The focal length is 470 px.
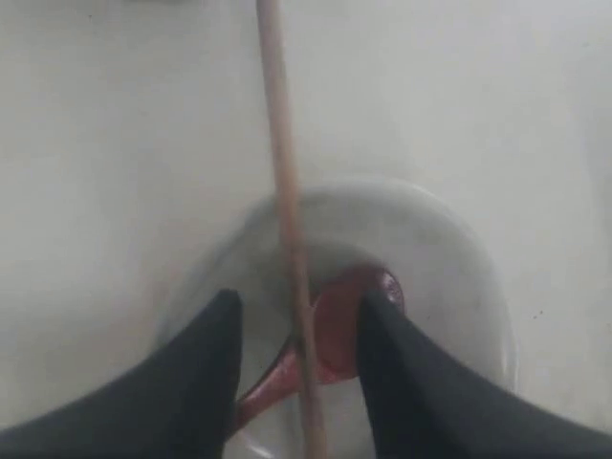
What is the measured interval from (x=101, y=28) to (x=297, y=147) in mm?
83

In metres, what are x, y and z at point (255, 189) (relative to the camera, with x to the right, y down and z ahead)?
(-0.019, -0.007, 0.186)

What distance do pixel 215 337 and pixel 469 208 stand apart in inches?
6.53

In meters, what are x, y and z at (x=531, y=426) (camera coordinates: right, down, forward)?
(0.029, 0.028, 0.061)

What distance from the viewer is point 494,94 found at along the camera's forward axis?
23.1 cm

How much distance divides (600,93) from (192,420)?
0.274 meters

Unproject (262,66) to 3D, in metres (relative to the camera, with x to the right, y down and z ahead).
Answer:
(-0.017, -0.057, 0.188)

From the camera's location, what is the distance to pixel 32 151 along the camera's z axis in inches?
6.32

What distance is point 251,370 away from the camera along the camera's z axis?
0.584 ft

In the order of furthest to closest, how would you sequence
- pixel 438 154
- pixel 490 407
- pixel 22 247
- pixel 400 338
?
1. pixel 438 154
2. pixel 22 247
3. pixel 400 338
4. pixel 490 407

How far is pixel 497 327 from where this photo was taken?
0.745 feet

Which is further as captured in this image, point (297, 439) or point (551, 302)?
point (551, 302)

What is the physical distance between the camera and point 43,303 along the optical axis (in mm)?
162

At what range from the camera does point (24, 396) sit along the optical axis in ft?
0.530

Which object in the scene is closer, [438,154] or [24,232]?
[24,232]

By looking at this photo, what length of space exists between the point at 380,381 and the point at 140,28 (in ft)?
0.479

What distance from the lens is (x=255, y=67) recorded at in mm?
187

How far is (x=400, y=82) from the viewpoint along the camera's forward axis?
21.3cm

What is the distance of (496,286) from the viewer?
0.228 meters

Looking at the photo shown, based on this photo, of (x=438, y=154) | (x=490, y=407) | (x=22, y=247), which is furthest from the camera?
(x=438, y=154)

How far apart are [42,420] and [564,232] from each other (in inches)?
9.79

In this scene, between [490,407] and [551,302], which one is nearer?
[490,407]

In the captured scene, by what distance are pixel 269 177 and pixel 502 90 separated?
0.422ft
